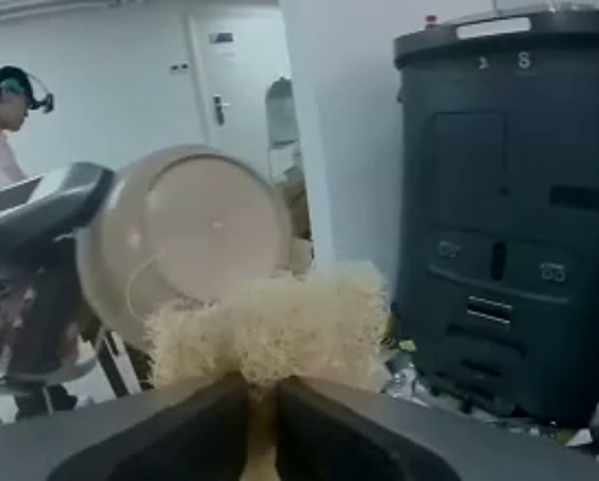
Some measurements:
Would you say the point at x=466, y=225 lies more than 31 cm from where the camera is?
Yes.
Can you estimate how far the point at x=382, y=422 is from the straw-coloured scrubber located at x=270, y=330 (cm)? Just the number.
4.4
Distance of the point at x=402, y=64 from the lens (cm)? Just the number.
66.4
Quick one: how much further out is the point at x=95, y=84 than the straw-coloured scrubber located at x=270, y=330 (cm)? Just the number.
246.0
